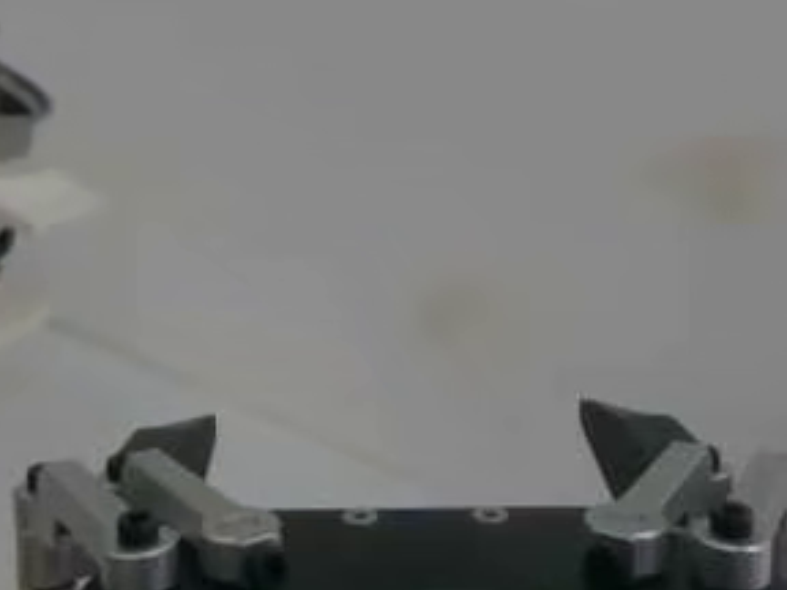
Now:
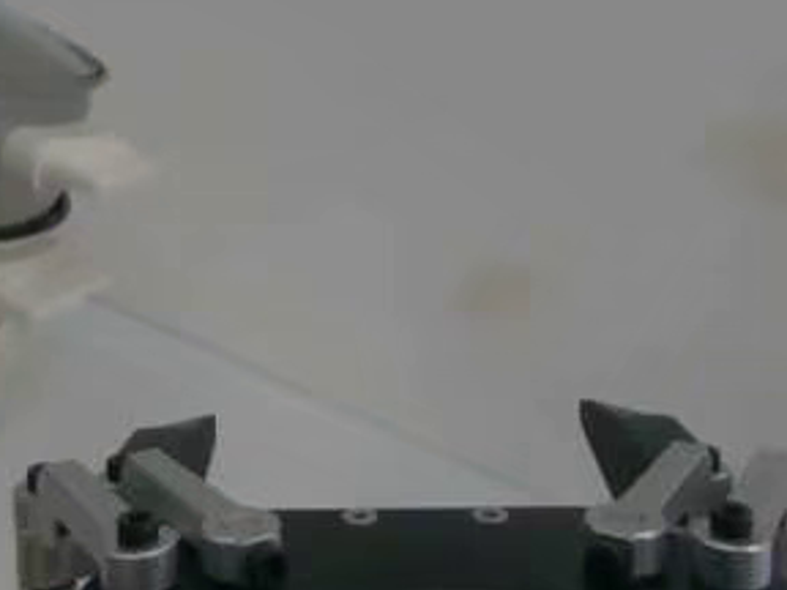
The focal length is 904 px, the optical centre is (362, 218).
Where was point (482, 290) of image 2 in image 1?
[435, 314]
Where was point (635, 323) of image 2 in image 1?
[586, 345]
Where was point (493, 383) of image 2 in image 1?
[447, 406]
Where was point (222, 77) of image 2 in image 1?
[176, 104]
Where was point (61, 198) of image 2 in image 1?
[3, 235]
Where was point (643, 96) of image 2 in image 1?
[591, 122]
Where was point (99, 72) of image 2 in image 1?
[43, 104]
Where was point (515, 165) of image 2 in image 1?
[466, 190]
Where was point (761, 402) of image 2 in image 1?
[709, 422]
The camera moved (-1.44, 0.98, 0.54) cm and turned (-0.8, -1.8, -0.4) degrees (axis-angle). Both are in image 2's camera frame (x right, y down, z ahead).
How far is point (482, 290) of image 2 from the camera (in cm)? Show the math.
Same point in image 1: (435, 314)
Lens distortion: small
Corrected for the turn = (435, 314) rotated by (0.8, 1.8, 0.4) degrees = (463, 302)
Disparity in x = 463 - 482 = -19 px
Pixels from centre = 463 - 362 = 101 px
Depth = (focal length * move right - pixels from centre * move ahead) / disparity = (904 * (-1.44) - 101 * 0.54) / (-19) = (-1301.76 - 54.54) / (-19) = -1356.3 / (-19) = 71.4 cm
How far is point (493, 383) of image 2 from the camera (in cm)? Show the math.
Same point in image 1: (447, 406)
Lens distortion: small
Corrected for the turn = (447, 406) rotated by (0.8, 1.8, 0.4) degrees = (474, 394)
Disparity in x = 474 - 493 = -19 px
Pixels from centre = 474 - 362 = 112 px
Depth = (focal length * move right - pixels from centre * move ahead) / disparity = (904 * (-1.44) - 112 * 0.54) / (-19) = (-1301.76 - 60.48) / (-19) = -1362.24 / (-19) = 71.7 cm
